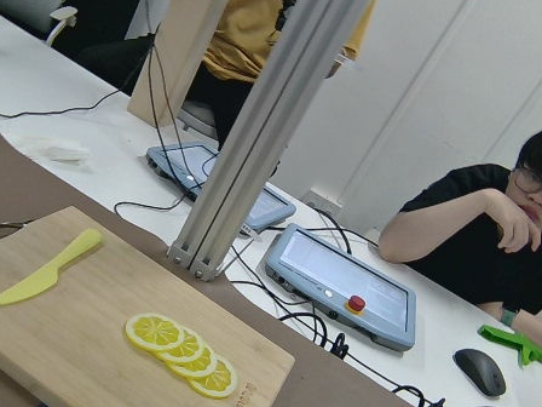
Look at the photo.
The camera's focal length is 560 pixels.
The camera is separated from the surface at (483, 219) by 1.323 m.
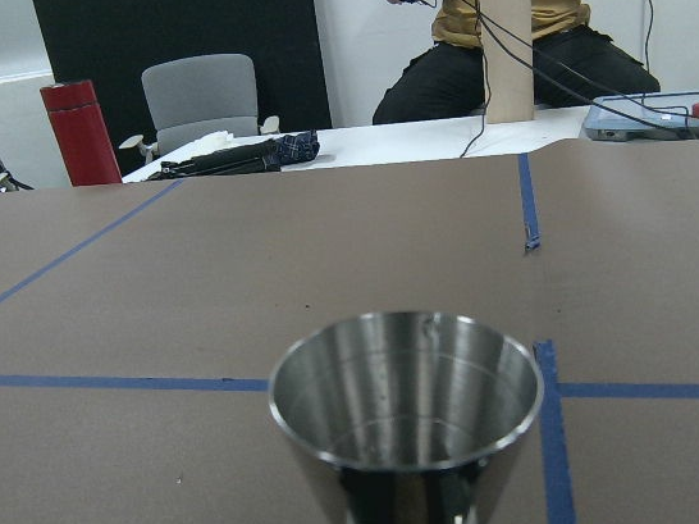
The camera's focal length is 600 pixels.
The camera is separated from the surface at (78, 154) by 0.787 m.
